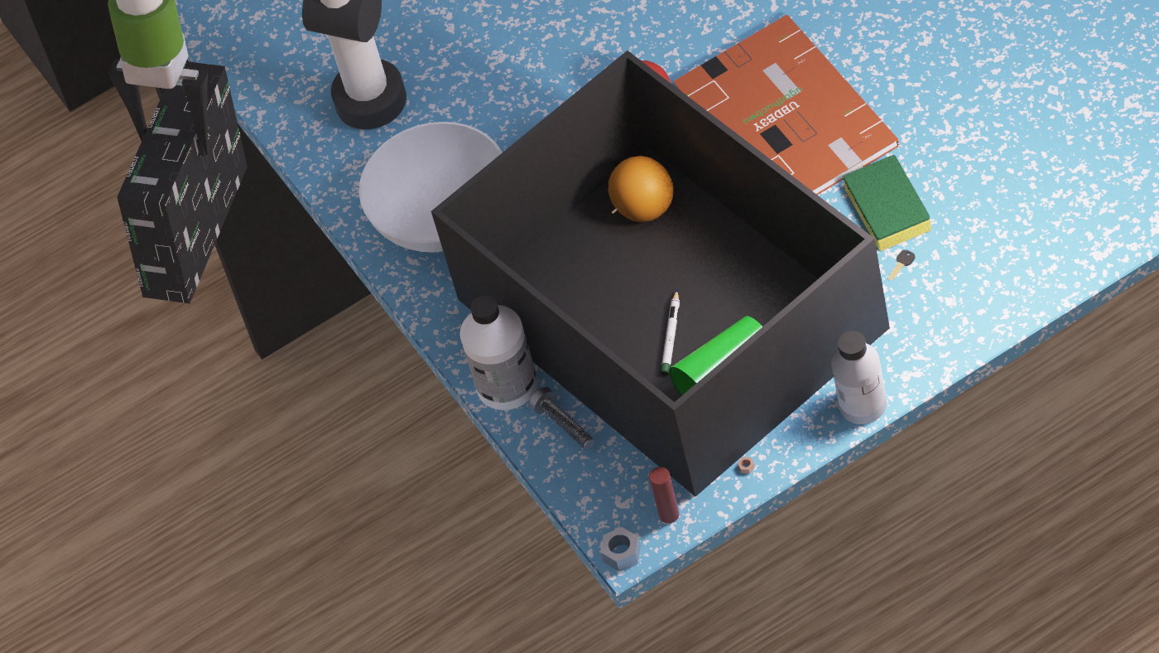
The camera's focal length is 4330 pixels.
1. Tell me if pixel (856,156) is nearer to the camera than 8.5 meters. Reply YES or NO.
YES.
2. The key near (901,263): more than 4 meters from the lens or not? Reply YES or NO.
YES.
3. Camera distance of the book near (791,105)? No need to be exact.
5.0 meters.
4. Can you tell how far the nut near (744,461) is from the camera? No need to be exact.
4.8 meters.
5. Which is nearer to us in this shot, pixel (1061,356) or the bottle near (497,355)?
The bottle near (497,355).
